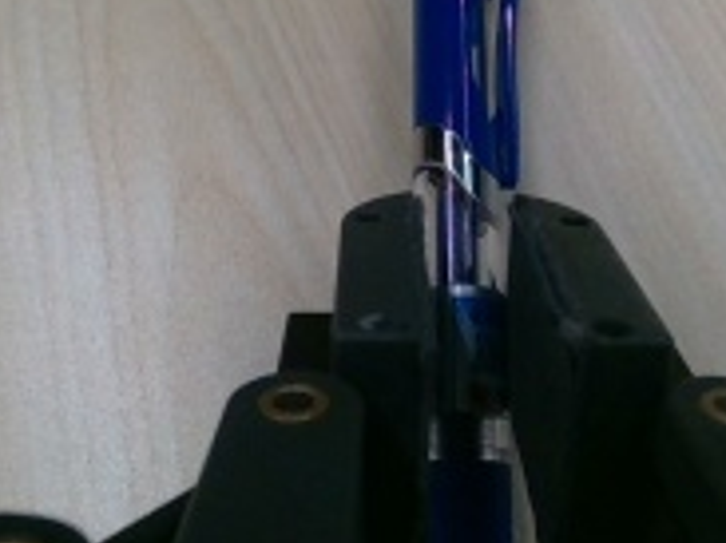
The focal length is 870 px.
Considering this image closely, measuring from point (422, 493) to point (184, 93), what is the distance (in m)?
0.08

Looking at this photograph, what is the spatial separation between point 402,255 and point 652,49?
0.07 m

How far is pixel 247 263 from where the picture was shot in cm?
12.3

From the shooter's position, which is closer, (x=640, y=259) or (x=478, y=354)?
(x=478, y=354)

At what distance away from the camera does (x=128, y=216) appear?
12.5 centimetres

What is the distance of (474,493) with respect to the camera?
3.37 inches

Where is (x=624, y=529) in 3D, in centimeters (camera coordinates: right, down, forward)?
(2.2, 2.1, 7.4)

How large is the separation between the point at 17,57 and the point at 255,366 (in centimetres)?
6.3

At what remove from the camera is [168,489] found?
0.372ft

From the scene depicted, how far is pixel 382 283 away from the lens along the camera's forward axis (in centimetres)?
7.9

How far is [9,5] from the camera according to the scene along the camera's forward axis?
13.7cm

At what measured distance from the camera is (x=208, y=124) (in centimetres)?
13.0

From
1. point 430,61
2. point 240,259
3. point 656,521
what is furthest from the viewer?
point 240,259

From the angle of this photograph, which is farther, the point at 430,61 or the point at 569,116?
the point at 569,116

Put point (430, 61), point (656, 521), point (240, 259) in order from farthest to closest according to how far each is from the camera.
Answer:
point (240, 259) → point (430, 61) → point (656, 521)

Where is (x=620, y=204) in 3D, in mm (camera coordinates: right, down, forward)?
(38, -10, 126)

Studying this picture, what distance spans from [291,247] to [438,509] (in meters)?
0.05

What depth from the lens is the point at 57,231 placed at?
124 mm

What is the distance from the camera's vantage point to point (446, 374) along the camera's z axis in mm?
88

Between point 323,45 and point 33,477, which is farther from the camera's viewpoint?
point 323,45

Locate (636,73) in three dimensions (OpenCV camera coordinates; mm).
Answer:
(43, -31, 133)
